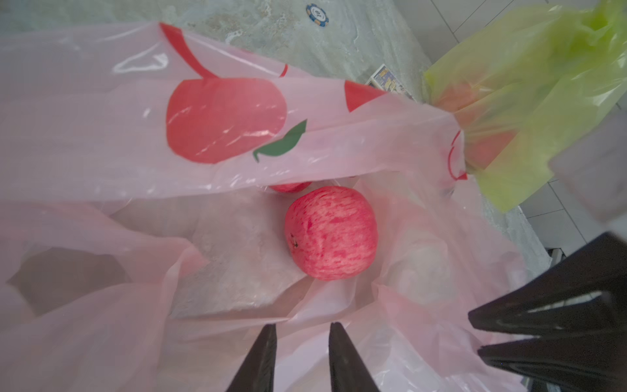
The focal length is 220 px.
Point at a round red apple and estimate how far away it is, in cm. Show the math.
Location: (331, 236)
Edges: (287, 243), (375, 223)
Size in pixels = √((375 - 287)² + (243 - 223)²) = 90 px
True size ≈ 7.6 cm
Depth = focal length × true size / size in pixels = 220 × 7.6 / 90 = 18.6 cm
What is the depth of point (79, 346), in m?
0.12
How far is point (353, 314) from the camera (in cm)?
20.8
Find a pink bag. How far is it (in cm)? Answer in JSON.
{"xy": [149, 335], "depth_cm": 14.0}
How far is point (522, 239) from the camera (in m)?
0.41
